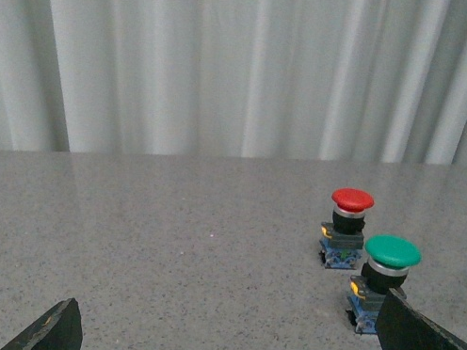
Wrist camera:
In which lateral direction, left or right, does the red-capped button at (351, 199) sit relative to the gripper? right
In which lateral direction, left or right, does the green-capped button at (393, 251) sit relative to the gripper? right
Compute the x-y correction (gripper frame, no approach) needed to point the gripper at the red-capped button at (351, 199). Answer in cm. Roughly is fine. right: 14, then down: 8
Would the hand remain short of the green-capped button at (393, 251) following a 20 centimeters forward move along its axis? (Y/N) N
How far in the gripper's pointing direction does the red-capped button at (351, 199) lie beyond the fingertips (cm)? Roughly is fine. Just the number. 24
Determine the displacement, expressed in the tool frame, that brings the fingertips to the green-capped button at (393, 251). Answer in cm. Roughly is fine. right: 14, then down: 8, then forward: 15
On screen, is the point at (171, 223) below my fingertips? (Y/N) N
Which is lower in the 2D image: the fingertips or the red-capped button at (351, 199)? the fingertips
